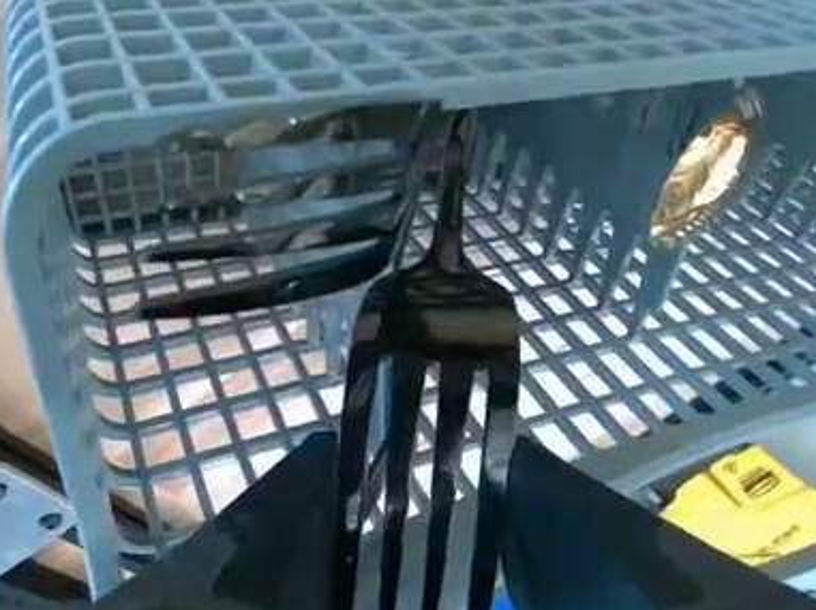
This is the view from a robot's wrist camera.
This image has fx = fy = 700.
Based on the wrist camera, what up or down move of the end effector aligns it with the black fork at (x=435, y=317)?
2.5 cm up

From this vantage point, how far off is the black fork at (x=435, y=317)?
9.7 cm

